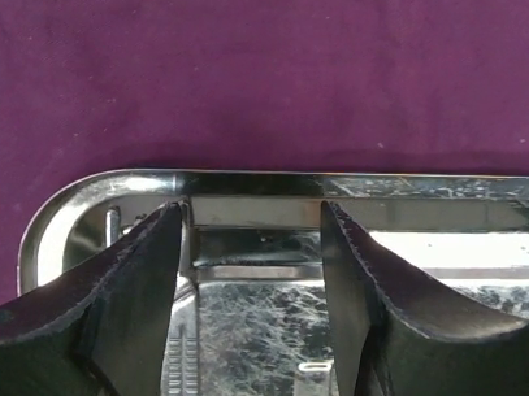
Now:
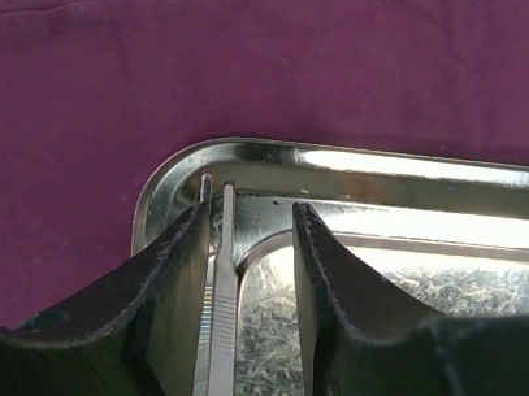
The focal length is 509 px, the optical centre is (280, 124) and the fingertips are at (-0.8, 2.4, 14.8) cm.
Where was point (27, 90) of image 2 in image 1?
out of view
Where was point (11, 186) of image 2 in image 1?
out of view
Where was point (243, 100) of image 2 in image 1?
[150, 96]
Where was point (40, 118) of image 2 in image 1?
out of view
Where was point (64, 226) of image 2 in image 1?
out of view
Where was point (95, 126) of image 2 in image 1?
out of view
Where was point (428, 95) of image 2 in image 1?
[361, 86]
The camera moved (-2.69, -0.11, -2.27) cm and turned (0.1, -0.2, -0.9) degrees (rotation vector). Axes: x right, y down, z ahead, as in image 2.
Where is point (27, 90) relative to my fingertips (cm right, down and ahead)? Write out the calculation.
Same point in image 1: out of view, so can't triangulate
Depth by eye ≈ 17.6 cm
Right of the camera = (x − centre x) × depth / focal length = (27 − 280) × 17.6 / 509 = -8.7 cm
Down from the camera = (y − centre y) × depth / focal length = (90 − 124) × 17.6 / 509 = -1.2 cm
From the fingertips = (right, down, depth) − fingertips = (-8.7, -1.2, 17.6) − (-0.8, 2.4, 14.8) = (-7.9, -3.6, 2.8) cm
Would the fingertips close on that exact spot? no
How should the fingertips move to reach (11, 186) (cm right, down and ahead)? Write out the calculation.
Same point in image 1: out of view, so can't triangulate
Depth by eye ≈ 18.1 cm
Right of the camera = (x − centre x) × depth / focal length = (11 − 280) × 18.1 / 509 = -9.6 cm
Down from the camera = (y − centre y) × depth / focal length = (186 − 124) × 18.1 / 509 = 2.2 cm
From the fingertips = (right, down, depth) − fingertips = (-9.6, 2.2, 18.1) − (-0.8, 2.4, 14.8) = (-8.8, -0.2, 3.3) cm
Would the fingertips close on that exact spot? no
